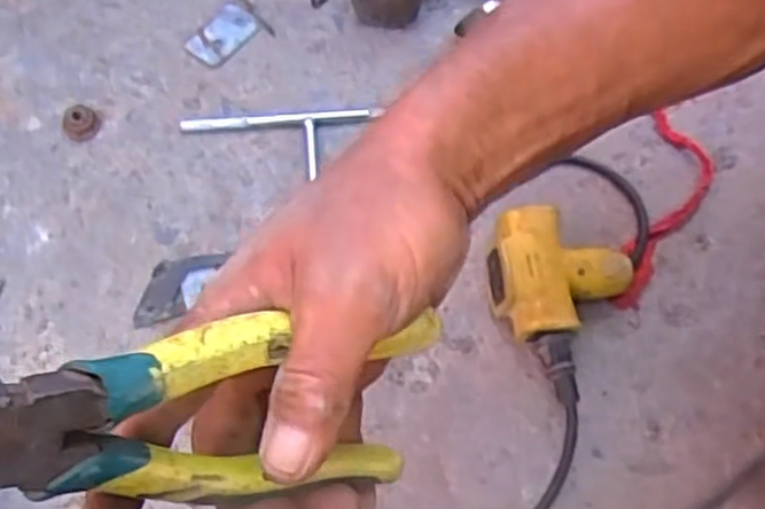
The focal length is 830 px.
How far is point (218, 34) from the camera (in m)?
0.62
